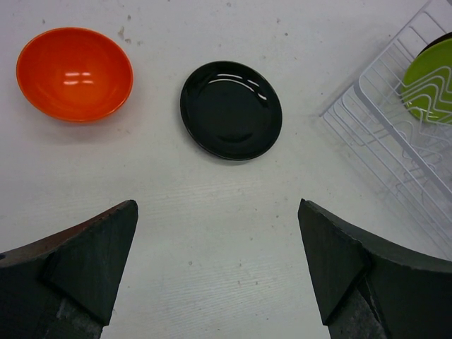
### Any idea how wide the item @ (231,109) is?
14.8 centimetres

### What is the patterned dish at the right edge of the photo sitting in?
A white wire rack

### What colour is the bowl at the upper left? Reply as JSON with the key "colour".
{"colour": "orange"}

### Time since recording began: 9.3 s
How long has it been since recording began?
9.3 seconds

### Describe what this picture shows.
Two dark gripper fingers reach over a white surface with an orange bowl, a round black plate and a white wire rack holding a green dish.

